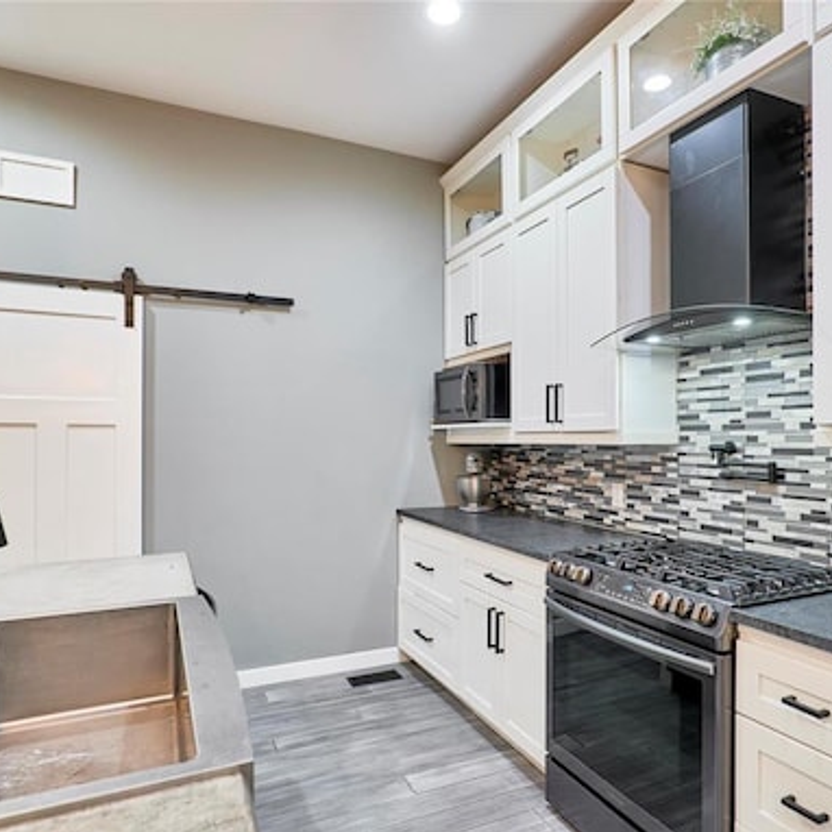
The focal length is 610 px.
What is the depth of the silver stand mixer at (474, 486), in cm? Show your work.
Opposite edges: (474, 451), (474, 513)
Actual size: about 36.7 cm
Size in the image = 513 - 451 = 62 px
Depth = focal length * actual size / size in the image = 610 * 36.7 / 62 = 361.1 cm
